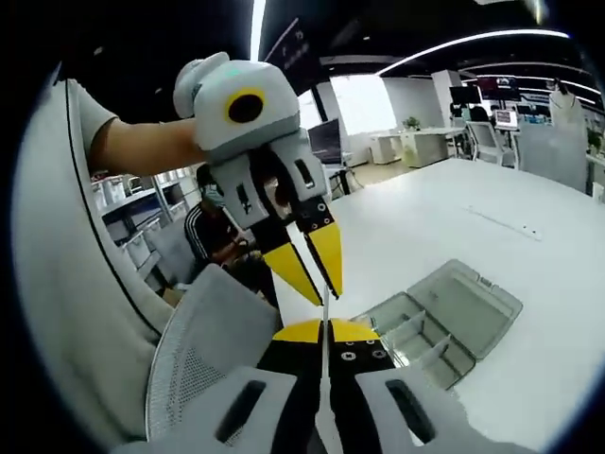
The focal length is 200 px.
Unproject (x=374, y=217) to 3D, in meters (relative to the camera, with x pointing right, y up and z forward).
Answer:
(0.182, 0.041, 0.622)

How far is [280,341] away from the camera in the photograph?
7.7cm

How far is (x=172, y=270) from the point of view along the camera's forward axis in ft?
3.356

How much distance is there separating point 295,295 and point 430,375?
30.6 centimetres

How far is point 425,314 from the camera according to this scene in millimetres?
224

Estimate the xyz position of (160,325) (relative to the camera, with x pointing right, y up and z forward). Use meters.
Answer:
(-0.216, -0.131, 0.185)

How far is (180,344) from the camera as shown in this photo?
17.0cm

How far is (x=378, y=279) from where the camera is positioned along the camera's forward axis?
14.79 inches

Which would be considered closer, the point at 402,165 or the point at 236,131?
the point at 236,131

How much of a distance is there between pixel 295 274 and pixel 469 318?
0.257m

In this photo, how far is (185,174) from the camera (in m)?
2.601

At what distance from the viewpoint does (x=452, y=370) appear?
6.46 inches

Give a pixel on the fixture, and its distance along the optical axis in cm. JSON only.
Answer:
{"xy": [444, 322], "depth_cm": 21.2}

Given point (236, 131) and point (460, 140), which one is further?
point (460, 140)

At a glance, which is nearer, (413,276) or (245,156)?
(245,156)

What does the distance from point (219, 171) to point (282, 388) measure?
14.1 centimetres

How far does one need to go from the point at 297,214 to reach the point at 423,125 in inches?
243.71

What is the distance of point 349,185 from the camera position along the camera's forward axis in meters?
1.112

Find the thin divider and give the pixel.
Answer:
(325, 307)
